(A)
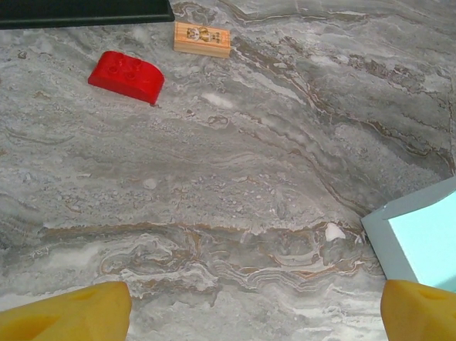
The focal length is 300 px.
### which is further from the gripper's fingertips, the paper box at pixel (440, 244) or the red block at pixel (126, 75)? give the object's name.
paper box

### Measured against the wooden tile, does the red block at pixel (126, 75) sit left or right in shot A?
left

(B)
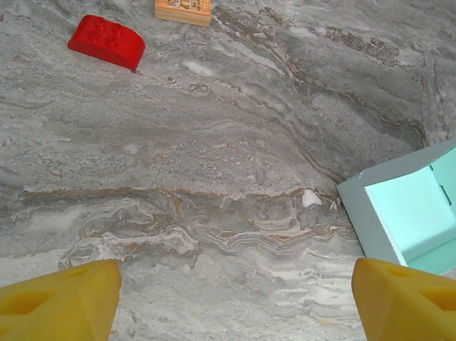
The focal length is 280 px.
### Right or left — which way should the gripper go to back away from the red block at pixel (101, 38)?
right

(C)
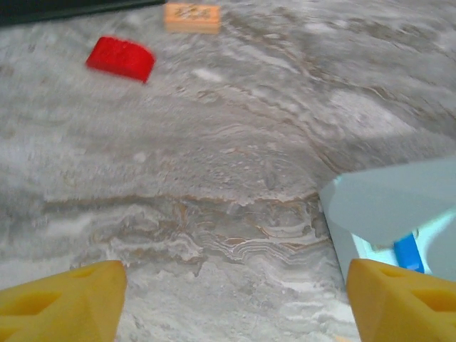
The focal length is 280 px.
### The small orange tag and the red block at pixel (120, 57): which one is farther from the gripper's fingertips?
small orange tag

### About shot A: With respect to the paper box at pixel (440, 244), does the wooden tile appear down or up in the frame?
up

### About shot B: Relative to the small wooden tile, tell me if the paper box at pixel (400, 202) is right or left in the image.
right

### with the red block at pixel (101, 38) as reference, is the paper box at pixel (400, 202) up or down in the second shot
down

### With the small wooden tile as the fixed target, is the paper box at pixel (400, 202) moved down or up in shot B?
up

